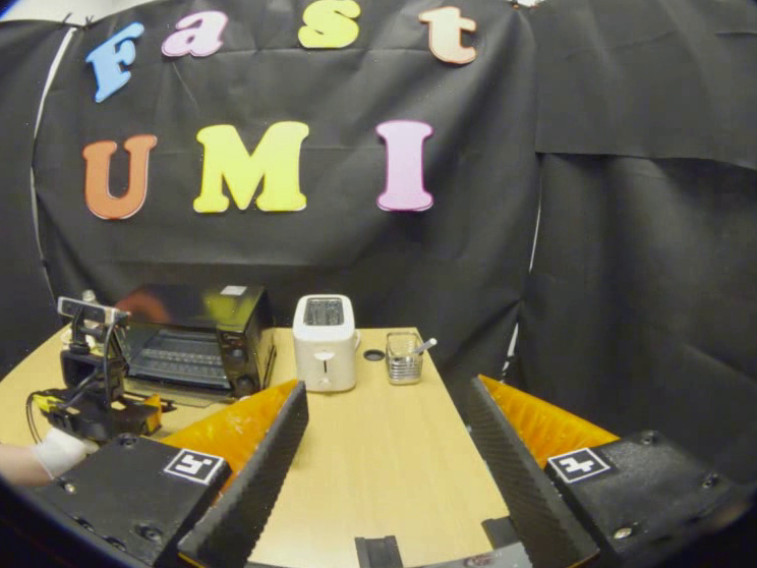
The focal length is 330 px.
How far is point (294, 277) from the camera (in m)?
0.99
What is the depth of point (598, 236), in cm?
66.6
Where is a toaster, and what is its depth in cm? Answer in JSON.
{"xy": [325, 333], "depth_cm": 61.7}
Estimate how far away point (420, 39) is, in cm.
82.5
